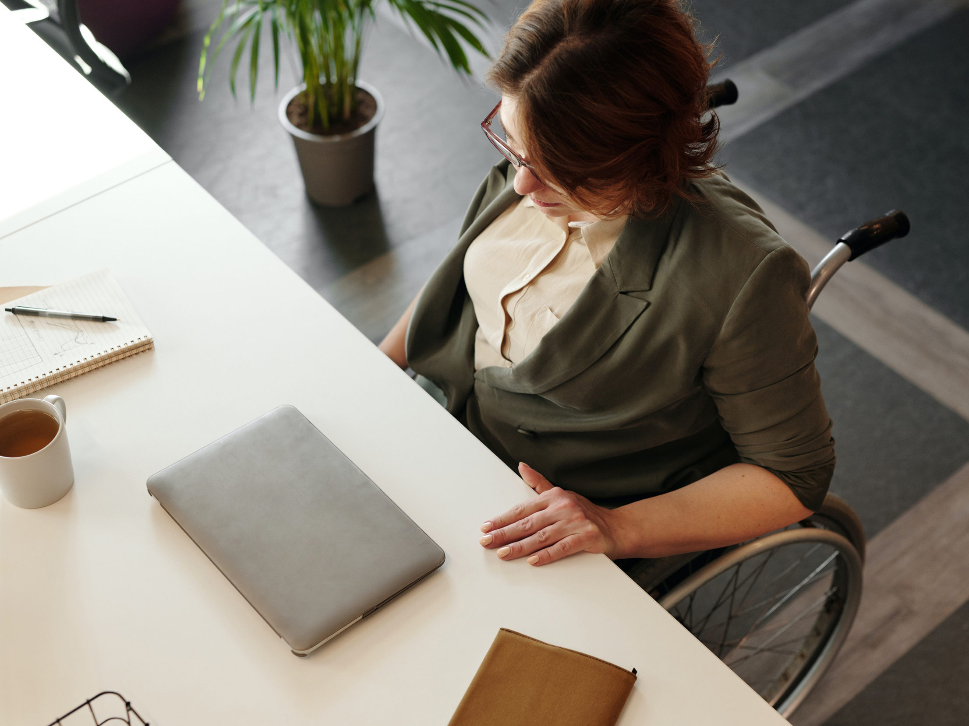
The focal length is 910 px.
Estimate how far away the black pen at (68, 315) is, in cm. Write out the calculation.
Edges: (5, 308), (117, 320)
True size across the view ≈ 14.1 cm
Size in the image = √((117 − 5)² + (320 − 308)²) = 113 px
Depth = focal length × true size ÷ size in the image = 910 × 14.1 ÷ 113 = 113.5 cm
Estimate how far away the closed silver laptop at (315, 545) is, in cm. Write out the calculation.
Edges: (220, 437), (375, 609)
True size across the view ≈ 24.8 cm
Size in the image = √((375 − 220)² + (609 − 437)²) = 232 px
Depth = focal length × true size ÷ size in the image = 910 × 24.8 ÷ 232 = 97.3 cm
